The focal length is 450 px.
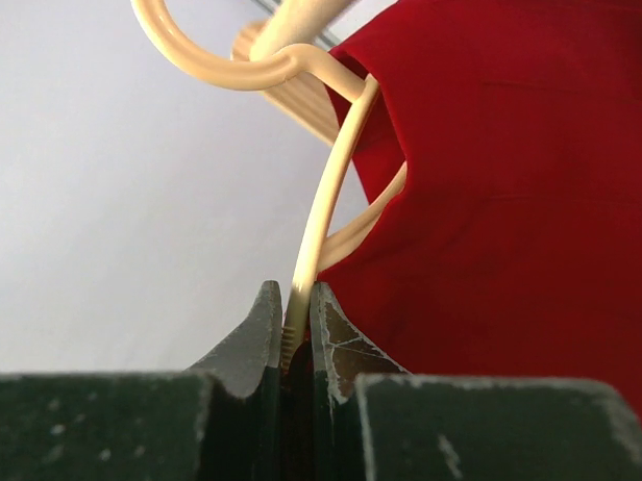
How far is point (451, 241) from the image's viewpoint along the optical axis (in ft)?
0.571

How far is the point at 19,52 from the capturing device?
0.601 m

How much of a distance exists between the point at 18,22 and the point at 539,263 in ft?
2.366

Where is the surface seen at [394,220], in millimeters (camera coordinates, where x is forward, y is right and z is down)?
(161, 26, -7)

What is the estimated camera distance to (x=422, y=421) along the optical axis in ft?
0.107

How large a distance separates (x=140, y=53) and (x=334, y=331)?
68.6 centimetres

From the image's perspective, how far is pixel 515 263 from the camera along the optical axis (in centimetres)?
18.1

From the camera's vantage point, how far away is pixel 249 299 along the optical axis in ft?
2.492

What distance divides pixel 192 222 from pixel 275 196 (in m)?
0.143

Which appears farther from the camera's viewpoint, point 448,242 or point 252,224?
point 252,224

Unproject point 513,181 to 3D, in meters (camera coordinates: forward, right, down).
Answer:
(0.178, 0.074, -0.023)

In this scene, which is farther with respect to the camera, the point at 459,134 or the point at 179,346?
the point at 179,346

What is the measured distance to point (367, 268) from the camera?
164 mm

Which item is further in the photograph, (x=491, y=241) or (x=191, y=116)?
(x=191, y=116)

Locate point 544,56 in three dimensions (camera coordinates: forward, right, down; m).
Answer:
(0.183, 0.089, -0.074)

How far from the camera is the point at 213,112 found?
0.699 metres

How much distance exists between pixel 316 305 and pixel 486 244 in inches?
3.55

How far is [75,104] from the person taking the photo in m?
0.633

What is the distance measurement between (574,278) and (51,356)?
716 mm

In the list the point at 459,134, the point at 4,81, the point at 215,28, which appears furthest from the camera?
the point at 215,28

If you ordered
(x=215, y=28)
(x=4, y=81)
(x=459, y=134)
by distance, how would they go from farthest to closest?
(x=215, y=28)
(x=4, y=81)
(x=459, y=134)

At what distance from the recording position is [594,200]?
185 millimetres

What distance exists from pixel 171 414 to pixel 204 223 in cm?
70.8
